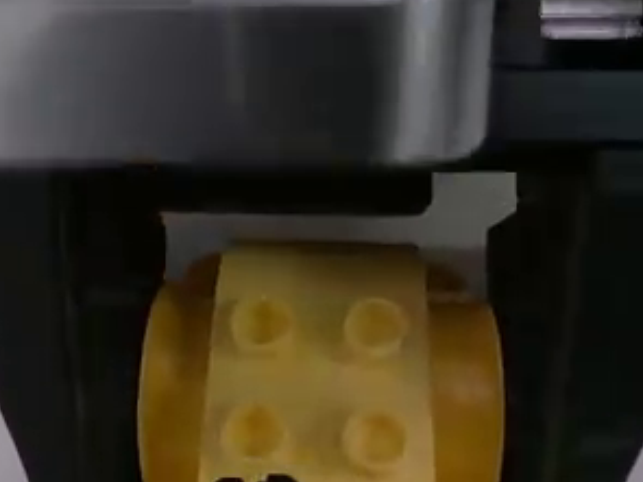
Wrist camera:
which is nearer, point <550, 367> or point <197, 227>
point <550, 367>
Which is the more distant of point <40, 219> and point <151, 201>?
point <151, 201>
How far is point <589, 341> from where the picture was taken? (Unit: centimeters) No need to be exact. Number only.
10
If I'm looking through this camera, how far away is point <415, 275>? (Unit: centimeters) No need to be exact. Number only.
12
